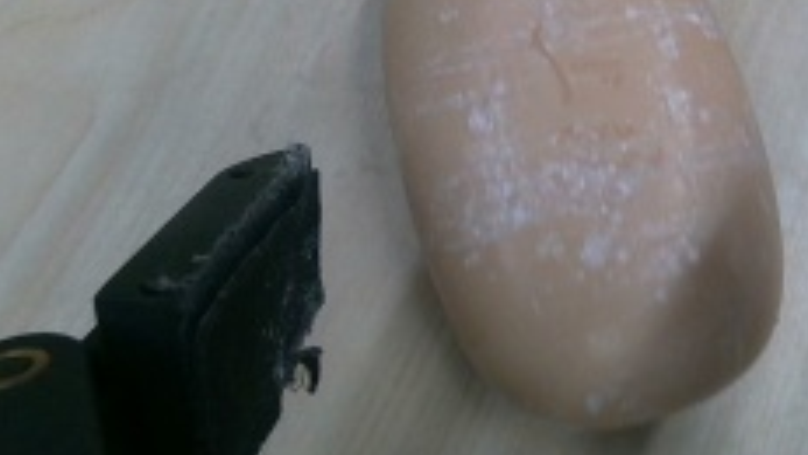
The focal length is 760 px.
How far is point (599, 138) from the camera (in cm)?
11.2
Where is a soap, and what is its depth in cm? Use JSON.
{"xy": [578, 134], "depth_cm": 11.2}
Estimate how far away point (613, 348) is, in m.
0.11
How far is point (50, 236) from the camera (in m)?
0.13
